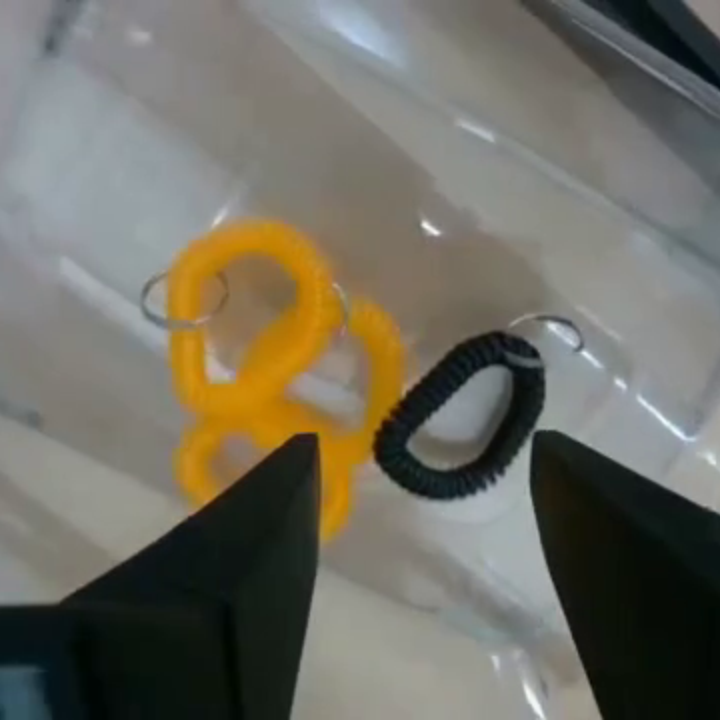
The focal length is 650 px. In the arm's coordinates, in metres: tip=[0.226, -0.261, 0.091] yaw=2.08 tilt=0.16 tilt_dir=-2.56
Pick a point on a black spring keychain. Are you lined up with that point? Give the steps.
Black spring keychain: at (497, 349)
Going straight down, the gripper lands at: (414, 351)
Offset right in the picture ≈ 0.026 m
Offset up in the picture ≈ 0.001 m
Picture right, in the arm's axes = (cos(yaw), sin(yaw)) = (cos(2.08), sin(2.08)) = (-0.487, 0.873)
Picture up, in the arm's axes = (-sin(yaw), cos(yaw)) = (-0.873, -0.487)
Move = offset right × picture right + offset up × picture up = 0.026 × (-0.487, 0.873) + 0.001 × (-0.873, -0.487) = (-0.014, 0.022) m
Target = tip + move = (0.226, -0.261) + (-0.014, 0.022) = (0.212, -0.239) m
Length of the move = √((-0.014)² + 0.022²) = 0.026 m
Lined up (within 0.02 m)? 0.026 ≥ 0.02, so no
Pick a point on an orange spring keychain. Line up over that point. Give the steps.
Orange spring keychain: at (245, 409)
Going straight down, the gripper lands at: (414, 351)
Offset right in the picture ≈ -0.053 m
Offset up in the picture ≈ -0.017 m
Picture right, in the arm's axes = (cos(yaw), sin(yaw)) = (cos(2.08), sin(2.08)) = (-0.487, 0.873)
Picture up, in the arm's axes = (-sin(yaw), cos(yaw)) = (-0.873, -0.487)
Move = offset right × picture right + offset up × picture up = -0.053 × (-0.487, 0.873) + (-0.017) × (-0.873, -0.487) = (0.041, -0.038) m
Target = tip + move = (0.226, -0.261) + (0.041, -0.038) = (0.267, -0.299) m
Length of the move = √(0.041² + (-0.038)²) = 0.056 m
Lined up to begin with (within 0.02 m)? 0.056 ≥ 0.02, so no
